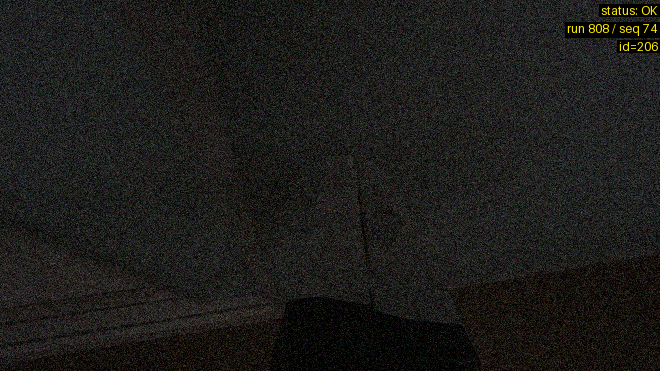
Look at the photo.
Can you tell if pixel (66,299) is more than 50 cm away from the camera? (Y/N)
Y
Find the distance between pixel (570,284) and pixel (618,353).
20.0 cm
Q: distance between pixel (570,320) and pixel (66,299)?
125.5 cm
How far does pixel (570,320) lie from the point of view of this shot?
105.7 cm
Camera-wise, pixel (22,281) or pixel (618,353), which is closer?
pixel (22,281)
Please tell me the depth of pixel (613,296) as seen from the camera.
110.7 cm
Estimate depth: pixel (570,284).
110.3 cm
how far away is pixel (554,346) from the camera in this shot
101.8 cm
